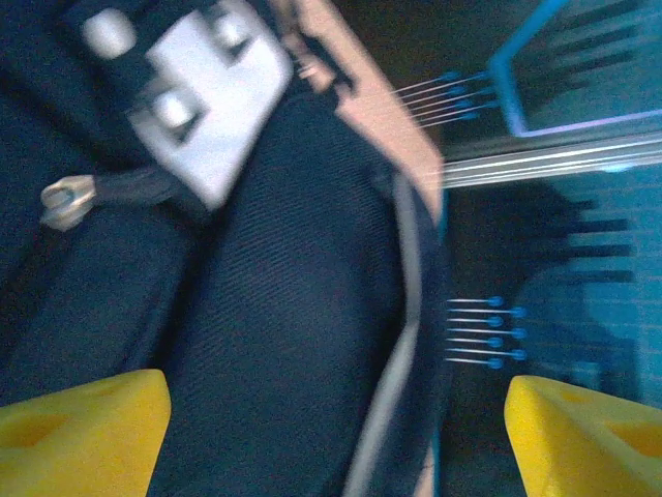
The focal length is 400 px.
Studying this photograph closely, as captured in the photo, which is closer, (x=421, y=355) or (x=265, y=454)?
(x=265, y=454)

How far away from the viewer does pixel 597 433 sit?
65mm

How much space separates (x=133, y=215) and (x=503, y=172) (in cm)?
74.8

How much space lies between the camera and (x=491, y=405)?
697mm

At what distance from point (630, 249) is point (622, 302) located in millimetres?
90

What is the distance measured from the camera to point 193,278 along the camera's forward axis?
0.557 ft

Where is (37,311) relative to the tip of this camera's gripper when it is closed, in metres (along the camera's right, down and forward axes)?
(-0.096, -0.014, 0.036)

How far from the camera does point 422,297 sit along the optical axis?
0.857ft

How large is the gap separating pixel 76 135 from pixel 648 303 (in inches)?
30.09

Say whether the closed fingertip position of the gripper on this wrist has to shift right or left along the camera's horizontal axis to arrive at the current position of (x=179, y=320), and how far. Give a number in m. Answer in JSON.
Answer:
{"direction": "left", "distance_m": 0.062}

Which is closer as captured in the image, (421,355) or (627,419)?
(627,419)

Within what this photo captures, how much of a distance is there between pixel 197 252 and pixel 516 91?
566mm

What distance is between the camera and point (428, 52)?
512 mm

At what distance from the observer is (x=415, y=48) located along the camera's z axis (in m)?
0.505

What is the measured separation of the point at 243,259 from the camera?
184mm

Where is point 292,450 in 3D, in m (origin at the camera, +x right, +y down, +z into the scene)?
(-0.019, 0.100, 0.197)

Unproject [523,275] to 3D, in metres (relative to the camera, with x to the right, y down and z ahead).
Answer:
(0.348, 0.050, 0.722)

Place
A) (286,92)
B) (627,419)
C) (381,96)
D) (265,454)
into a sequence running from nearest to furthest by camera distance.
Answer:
1. (627,419)
2. (265,454)
3. (286,92)
4. (381,96)

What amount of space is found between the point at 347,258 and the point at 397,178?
0.249 ft

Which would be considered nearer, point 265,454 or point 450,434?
point 265,454

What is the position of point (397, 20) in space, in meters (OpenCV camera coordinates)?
(0.077, -0.263, 0.463)

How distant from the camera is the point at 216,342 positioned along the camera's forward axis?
16.7 cm

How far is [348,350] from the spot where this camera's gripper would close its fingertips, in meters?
0.144

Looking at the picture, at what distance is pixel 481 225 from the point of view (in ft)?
2.572

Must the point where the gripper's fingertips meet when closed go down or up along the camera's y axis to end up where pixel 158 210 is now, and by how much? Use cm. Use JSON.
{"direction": "up", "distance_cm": 5.0}

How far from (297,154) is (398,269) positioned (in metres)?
0.104

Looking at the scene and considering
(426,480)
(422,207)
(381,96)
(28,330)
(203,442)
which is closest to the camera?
(28,330)
